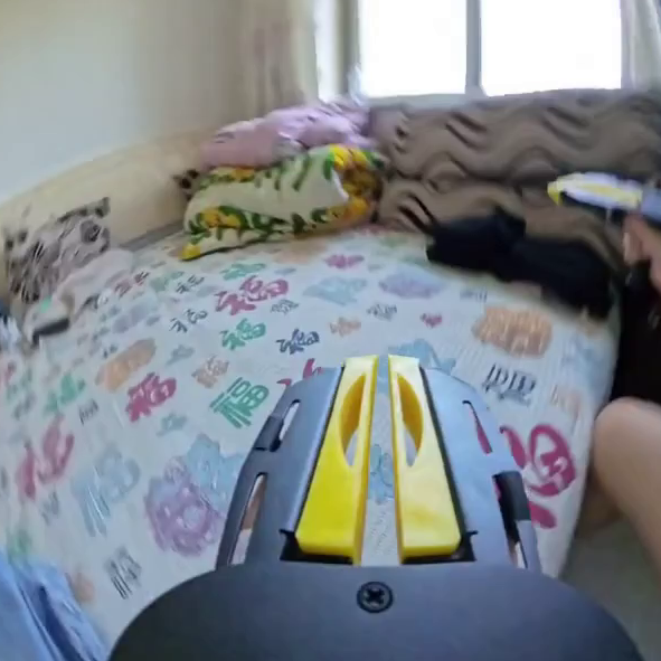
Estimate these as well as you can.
Q: what depth is the point at (564, 497) at
A: From where the picture was taken, the point at (564, 497) is about 33.2 cm away.
Q: Work out which of the point at (323, 133) and the point at (538, 340) is closer to the camera.
A: When the point at (323, 133) and the point at (538, 340) are compared by distance to the camera, the closer is the point at (538, 340).
Q: Taking depth into account, what's the distance between the point at (202, 140) and the point at (564, 497)?
A: As the crow flies, the point at (202, 140) to the point at (564, 497) is 268.7 cm.
Q: what is distance of the point at (412, 91) to the camera
A: The camera sees the point at (412, 91) at a depth of 151.0 cm.
Q: I'm trying to figure out if the point at (655, 419) or the point at (202, 140) is closer to the camera. Which?
A: Out of the point at (655, 419) and the point at (202, 140), closest to the camera is the point at (655, 419).
Q: Is distance camera to the point at (531, 286) smaller than 32 cm? (yes/no)
A: No.
